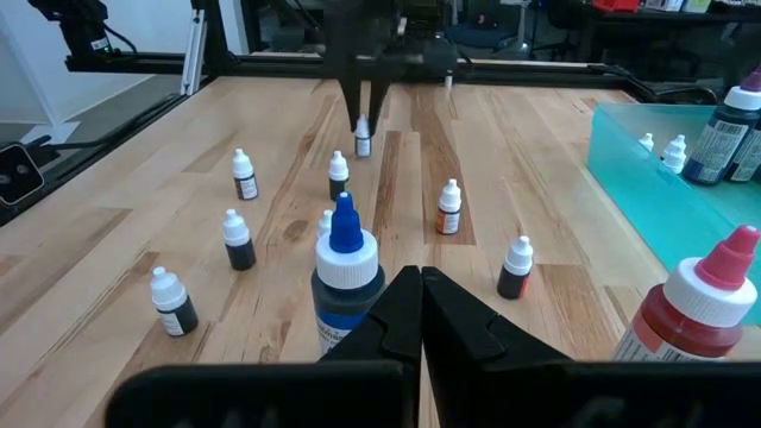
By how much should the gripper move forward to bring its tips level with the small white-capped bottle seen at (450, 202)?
8 in
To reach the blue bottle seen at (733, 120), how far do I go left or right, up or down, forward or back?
13 in to the right, 0 in up and 11 in forward
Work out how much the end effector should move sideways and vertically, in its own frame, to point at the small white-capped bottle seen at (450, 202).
2 in to the right and 2 in down
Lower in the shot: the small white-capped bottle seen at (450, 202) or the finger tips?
the finger tips
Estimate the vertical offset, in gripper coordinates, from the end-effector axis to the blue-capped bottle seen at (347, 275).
1 in down
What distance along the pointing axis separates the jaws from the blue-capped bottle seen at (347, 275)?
2 in
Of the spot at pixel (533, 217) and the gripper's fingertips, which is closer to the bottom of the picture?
the gripper's fingertips
